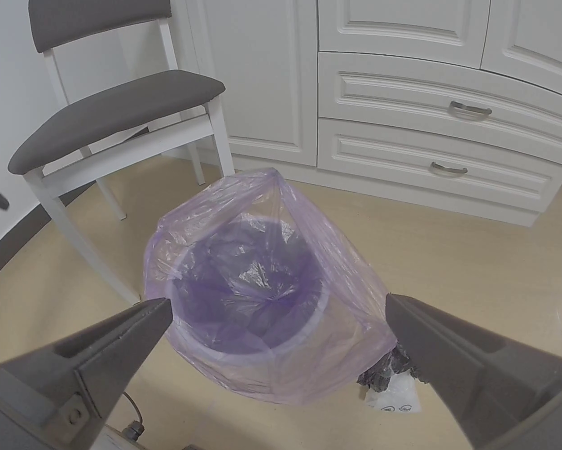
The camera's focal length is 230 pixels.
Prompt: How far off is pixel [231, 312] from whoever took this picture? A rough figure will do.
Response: Around 41cm.

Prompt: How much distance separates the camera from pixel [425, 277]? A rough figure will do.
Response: Around 54cm.

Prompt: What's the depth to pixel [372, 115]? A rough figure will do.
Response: It's about 54cm away.

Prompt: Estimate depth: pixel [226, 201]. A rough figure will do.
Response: I'd say 34cm.

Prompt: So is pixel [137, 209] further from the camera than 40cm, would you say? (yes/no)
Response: Yes

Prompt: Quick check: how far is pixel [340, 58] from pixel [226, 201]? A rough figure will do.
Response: Straight line: 45cm.

